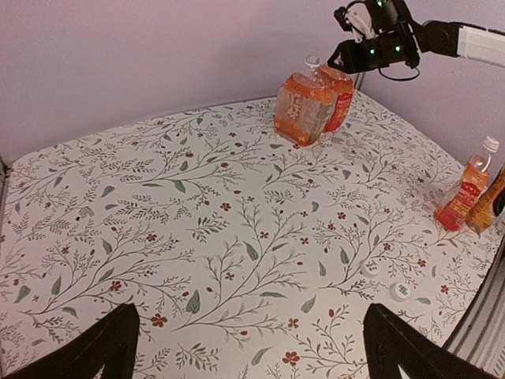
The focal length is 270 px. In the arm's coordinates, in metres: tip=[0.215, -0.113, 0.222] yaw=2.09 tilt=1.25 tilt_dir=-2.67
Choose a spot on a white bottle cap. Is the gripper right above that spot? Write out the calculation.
White bottle cap: pixel (400, 291)
Spot straight below the gripper: (224, 376)
Offset right in the image ≈ 0.247 m
Offset up in the image ≈ 0.100 m
Image right, in the arm's axes = (cos(yaw), sin(yaw)) = (cos(2.09), sin(2.09)) = (-0.496, 0.868)
Image up, in the arm's axes = (-sin(yaw), cos(yaw)) = (-0.868, -0.496)
Move = offset right × image right + offset up × image up = 0.247 × (-0.496, 0.868) + 0.100 × (-0.868, -0.496) = (-0.209, 0.165) m
Goal = tip + move = (0.215, -0.113) + (-0.209, 0.165) = (0.006, 0.052) m
Length of the move = √((-0.209)² + 0.165²) = 0.266 m
Lined up (within 0.02 m)? 0.266 ≥ 0.02, so no
